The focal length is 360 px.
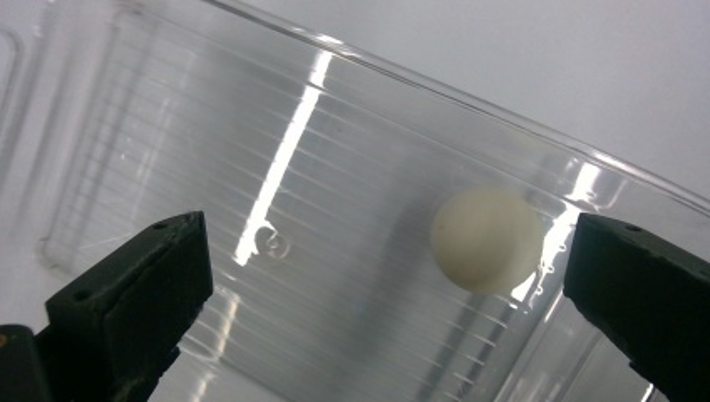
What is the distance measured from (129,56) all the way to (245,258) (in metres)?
0.12

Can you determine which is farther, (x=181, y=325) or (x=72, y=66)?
(x=72, y=66)

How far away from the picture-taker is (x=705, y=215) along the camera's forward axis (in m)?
0.14

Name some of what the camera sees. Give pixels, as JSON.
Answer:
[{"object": "white ball", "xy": [488, 240]}]

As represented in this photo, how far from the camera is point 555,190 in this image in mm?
153

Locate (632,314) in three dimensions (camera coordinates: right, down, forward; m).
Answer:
(0.056, 0.023, 0.072)

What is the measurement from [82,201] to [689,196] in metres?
0.29

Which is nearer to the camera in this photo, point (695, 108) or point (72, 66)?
point (695, 108)

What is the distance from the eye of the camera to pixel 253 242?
180 mm

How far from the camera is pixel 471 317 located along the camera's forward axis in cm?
16.4

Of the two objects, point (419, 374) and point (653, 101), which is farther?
point (419, 374)

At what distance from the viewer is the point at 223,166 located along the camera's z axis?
0.589 feet

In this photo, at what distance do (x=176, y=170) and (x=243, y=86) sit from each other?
55 millimetres

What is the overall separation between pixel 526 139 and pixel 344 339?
0.12 metres

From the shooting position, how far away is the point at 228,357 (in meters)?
0.19

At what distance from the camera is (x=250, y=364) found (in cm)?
18.6

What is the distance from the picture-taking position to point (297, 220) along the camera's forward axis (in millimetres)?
175

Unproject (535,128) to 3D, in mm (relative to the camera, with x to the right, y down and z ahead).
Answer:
(77, -31, 153)
